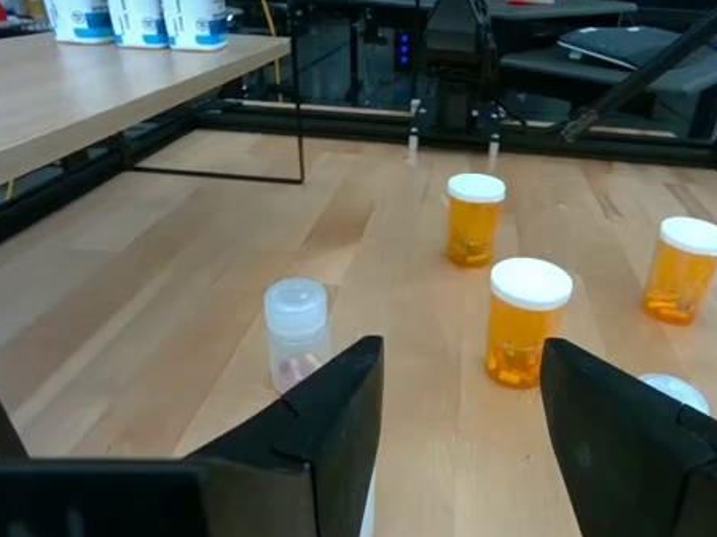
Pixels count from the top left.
Which side should I shove the orange bottle at [695, 243] from, right or left, so it slides out of the frame across the closer side edge?
A: left
B: right
A
Reading the picture as a north-up map, is the orange bottle at [695, 243] further south than the white bottle at [90, 13]?
A: yes
B: no
A
Facing the camera, which way do I nudge the orange bottle at [695, 243] so it gets nearer the white bottle at [90, 13], my right or left?
A: right
B: left
A
